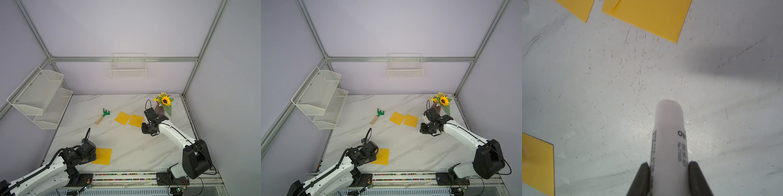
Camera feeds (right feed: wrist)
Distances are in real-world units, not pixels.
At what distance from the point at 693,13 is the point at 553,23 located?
0.21 m

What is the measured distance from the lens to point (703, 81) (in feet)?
0.55

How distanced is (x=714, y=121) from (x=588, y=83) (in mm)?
189

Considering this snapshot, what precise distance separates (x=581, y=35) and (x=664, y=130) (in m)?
0.20

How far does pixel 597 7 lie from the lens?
0.650 feet

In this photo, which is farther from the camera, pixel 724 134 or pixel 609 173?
pixel 609 173

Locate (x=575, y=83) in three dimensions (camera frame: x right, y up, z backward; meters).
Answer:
(-0.120, 0.022, -0.240)

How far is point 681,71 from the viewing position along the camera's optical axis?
175mm

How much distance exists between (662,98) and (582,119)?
0.466 feet

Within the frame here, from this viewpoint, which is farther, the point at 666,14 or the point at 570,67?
the point at 570,67

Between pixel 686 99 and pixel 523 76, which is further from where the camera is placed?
pixel 523 76

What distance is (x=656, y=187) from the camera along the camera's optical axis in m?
0.07

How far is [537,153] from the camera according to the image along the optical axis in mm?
310

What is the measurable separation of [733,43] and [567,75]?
9.56 inches

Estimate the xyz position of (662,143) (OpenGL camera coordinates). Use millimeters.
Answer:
(7, -26, -91)

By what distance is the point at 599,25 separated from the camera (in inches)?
7.99

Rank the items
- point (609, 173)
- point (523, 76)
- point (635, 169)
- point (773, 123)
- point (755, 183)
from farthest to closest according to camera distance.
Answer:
point (523, 76)
point (609, 173)
point (635, 169)
point (755, 183)
point (773, 123)

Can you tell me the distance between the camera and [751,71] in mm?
147

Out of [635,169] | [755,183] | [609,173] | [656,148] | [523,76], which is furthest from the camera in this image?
[523,76]

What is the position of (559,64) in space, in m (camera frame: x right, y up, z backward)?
(-0.146, 0.051, -0.244)

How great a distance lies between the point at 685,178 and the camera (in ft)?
0.27

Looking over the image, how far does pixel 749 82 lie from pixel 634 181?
0.486ft

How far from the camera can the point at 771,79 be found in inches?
5.55
